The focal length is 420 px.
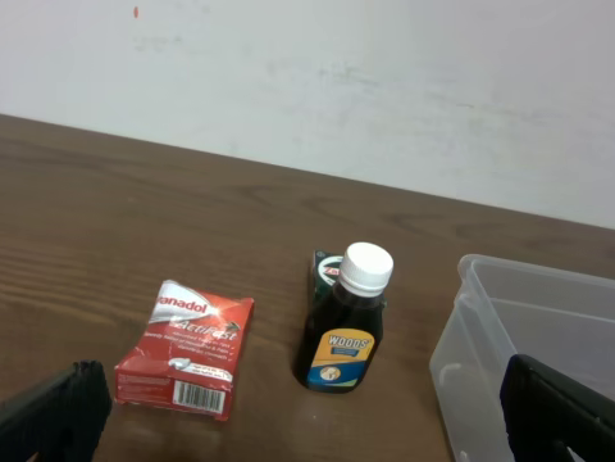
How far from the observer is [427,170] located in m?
0.613

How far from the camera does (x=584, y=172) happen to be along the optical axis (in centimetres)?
61.8

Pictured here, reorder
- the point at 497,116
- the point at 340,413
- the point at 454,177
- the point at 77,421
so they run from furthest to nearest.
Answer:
the point at 454,177
the point at 497,116
the point at 340,413
the point at 77,421

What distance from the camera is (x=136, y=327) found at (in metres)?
0.307

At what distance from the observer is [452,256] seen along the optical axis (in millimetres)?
502

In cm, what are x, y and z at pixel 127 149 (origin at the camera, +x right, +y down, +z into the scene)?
(-24.2, -10.9, 55.1)

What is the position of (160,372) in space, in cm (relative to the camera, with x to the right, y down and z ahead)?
(-8.7, 8.4, 24.2)

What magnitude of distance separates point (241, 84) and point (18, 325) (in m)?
0.383

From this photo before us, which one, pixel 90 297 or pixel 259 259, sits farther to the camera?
pixel 259 259

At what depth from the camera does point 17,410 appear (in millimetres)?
67

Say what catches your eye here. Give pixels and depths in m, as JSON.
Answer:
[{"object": "red box", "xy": [187, 349], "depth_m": 0.253}, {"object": "white cap", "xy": [367, 267], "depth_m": 0.246}]

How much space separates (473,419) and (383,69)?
0.425 m

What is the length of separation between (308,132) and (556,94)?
13.09 inches

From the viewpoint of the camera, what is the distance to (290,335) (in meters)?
0.335

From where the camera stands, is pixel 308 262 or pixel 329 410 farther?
pixel 308 262

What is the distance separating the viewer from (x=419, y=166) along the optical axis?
0.609 meters

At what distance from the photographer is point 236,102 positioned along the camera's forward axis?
55.5 cm

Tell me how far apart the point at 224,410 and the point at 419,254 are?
1.002ft
